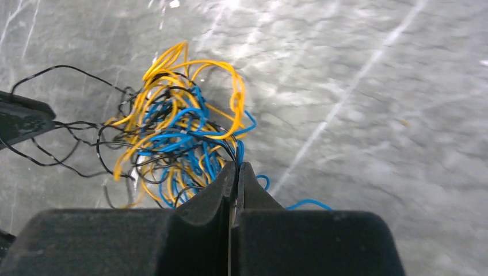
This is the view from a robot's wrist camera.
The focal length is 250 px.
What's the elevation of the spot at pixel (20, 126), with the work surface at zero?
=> Approximately 6.6 cm.
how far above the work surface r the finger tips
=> Approximately 3.4 cm.
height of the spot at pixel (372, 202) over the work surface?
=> Approximately 0.0 cm.
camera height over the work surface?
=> Approximately 17.3 cm.
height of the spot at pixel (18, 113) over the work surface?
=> Approximately 6.7 cm.
